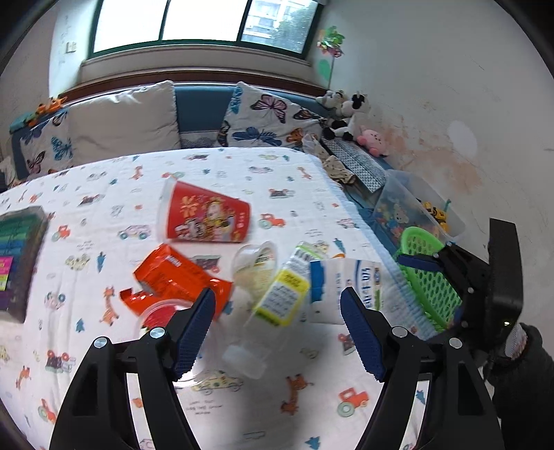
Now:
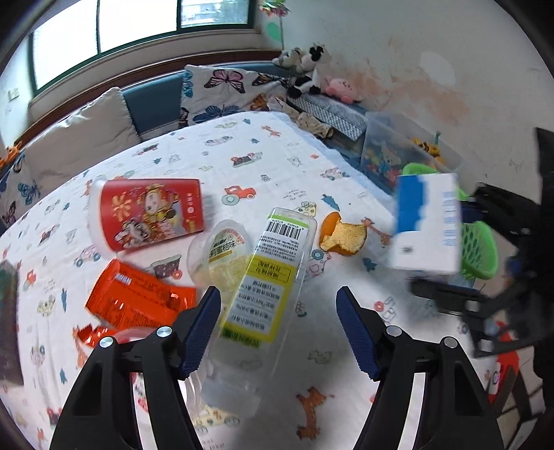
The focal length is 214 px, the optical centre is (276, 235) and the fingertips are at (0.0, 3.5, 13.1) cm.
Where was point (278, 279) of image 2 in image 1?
[298, 288]
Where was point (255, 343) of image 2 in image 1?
[276, 324]
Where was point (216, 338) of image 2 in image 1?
[251, 316]
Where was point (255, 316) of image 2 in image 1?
[279, 307]
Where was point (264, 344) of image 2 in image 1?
[281, 326]
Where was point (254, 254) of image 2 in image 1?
[284, 269]
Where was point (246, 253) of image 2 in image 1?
[274, 267]
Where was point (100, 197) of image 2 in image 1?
[173, 193]
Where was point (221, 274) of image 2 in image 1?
[252, 278]
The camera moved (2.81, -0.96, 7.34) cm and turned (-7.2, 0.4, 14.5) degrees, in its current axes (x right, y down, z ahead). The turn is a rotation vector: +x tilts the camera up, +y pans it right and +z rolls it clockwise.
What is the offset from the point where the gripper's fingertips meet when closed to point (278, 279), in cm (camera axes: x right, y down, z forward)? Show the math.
Same point in image 1: (298, 288)
Lens distortion: small
Without the rotation = (298, 288) rotated by (7.2, -0.4, -14.5) degrees = (305, 254)
Shift in x = 305 − 278 = 27 px
Pixels from centre = 305 − 276 = 29 px
Depth = (focal length × move right − pixels from centre × move ahead) / shift = (214 × 2.81 − 29 × 7.34) / 27 = (601.34 − 212.86) / 27 = 388.48 / 27 = 14.4 cm
Right of the camera = (x − centre x) × depth / focal length = (278 − 276) × 14.4 / 214 = 0.1 cm
Down from the camera = (y − centre y) × depth / focal length = (279 − 235) × 14.4 / 214 = 3.0 cm
Offset = (right, down, depth) − fingertips = (0.1, 3.0, 14.4) − (0.0, 3.5, 13.1) = (0.1, -0.5, 1.3) cm
Between the fingers? maybe
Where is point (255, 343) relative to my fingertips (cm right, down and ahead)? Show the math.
Same point in image 1: (276, 324)
Lens distortion: small
Without the rotation = (276, 324) rotated by (7.2, -0.4, -14.5) degrees = (293, 292)
Shift in y = 292 − 343 = -51 px
Pixels from centre = 292 − 235 = 57 px
Depth = (focal length × move down − pixels from centre × move ahead) / shift = (214 × (-0.96) − 57 × 7.34) / (-51) = (-205.44 − 418.38) / (-51) = -623.82 / (-51) = 12.2 cm
Right of the camera ≈ -1.3 cm
Down from the camera ≈ 6.8 cm
Offset = (right, down, depth) − fingertips = (-1.3, 6.8, 12.2) − (0.0, 3.5, 13.1) = (-1.3, 3.3, -0.9) cm
Between the fingers? no
